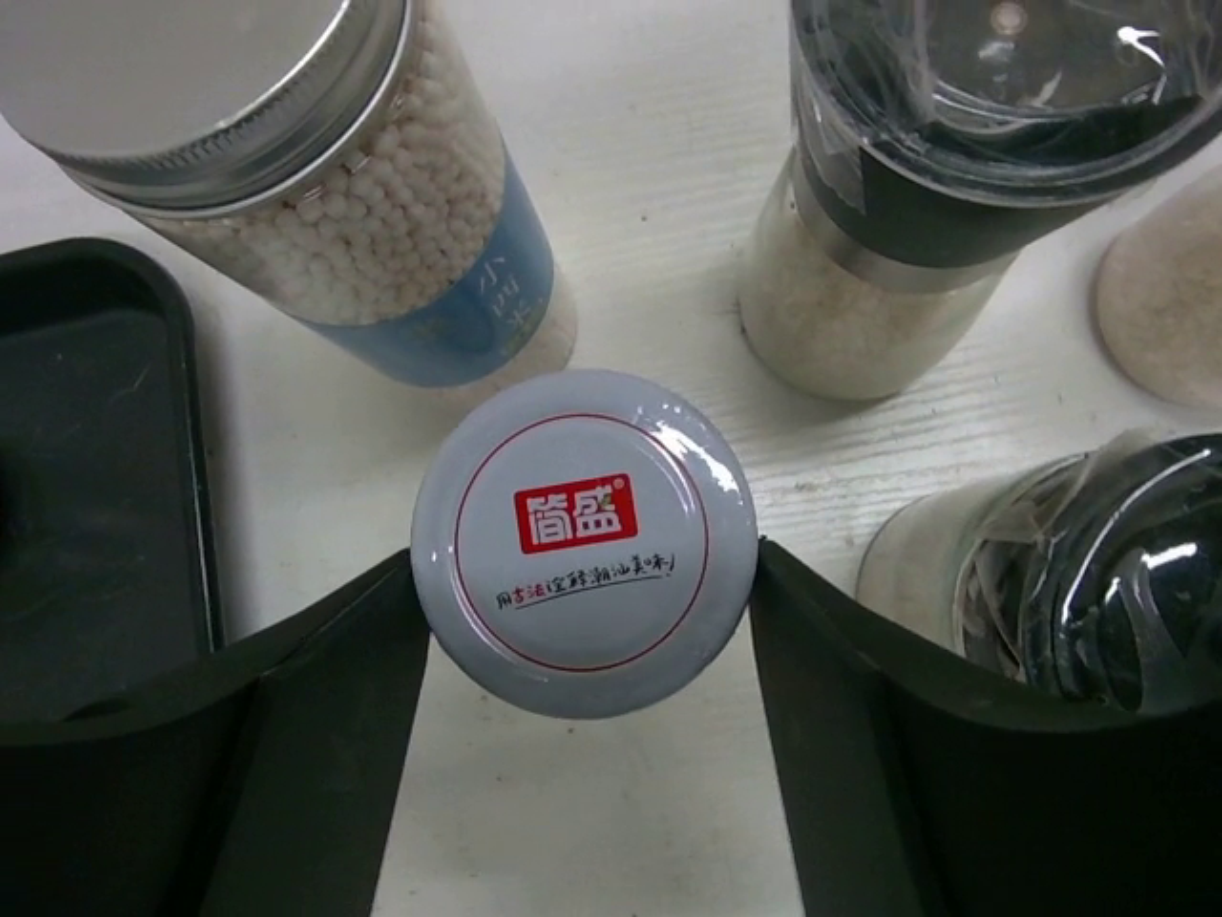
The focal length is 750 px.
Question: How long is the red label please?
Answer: 0.02 m.

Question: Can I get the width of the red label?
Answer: 0.01 m.

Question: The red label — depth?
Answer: 0.12 m.

